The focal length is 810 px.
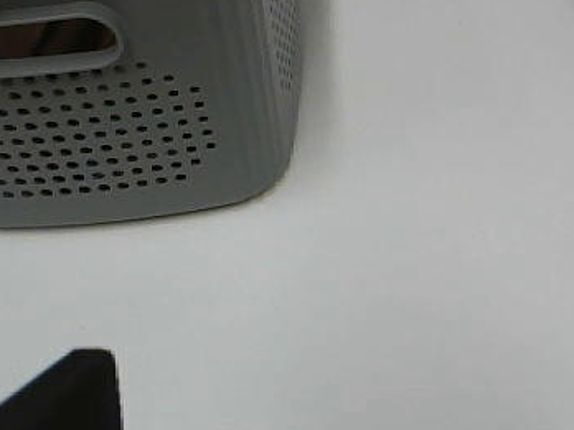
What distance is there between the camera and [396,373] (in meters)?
0.40

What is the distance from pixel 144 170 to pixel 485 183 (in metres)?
0.20

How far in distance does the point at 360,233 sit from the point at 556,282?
0.364 feet

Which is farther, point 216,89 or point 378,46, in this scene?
point 378,46

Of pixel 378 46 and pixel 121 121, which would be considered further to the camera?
pixel 378 46

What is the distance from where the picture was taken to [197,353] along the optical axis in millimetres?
424

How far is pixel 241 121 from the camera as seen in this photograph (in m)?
0.43

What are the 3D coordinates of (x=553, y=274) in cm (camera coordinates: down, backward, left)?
(3.2, -42.3, -14.1)

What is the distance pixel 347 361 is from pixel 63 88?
0.19 metres

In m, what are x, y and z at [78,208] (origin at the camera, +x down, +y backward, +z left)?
(-0.004, -0.473, 0.116)

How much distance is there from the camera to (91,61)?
0.38 metres

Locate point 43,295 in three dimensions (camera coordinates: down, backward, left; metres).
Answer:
(0.044, -0.462, 0.132)

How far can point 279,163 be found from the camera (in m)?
0.48

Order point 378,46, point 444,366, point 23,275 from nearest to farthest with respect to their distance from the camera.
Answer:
point 444,366 < point 23,275 < point 378,46

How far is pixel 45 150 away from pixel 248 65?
11.8cm

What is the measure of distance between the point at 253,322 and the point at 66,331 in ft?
0.32

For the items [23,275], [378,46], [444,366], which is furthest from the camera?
[378,46]

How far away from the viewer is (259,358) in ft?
1.37

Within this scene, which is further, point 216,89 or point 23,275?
point 23,275

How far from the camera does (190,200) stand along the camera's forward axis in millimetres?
471

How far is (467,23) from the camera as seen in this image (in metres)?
0.57

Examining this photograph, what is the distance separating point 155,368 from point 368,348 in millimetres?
108

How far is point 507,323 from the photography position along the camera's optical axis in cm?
40.9
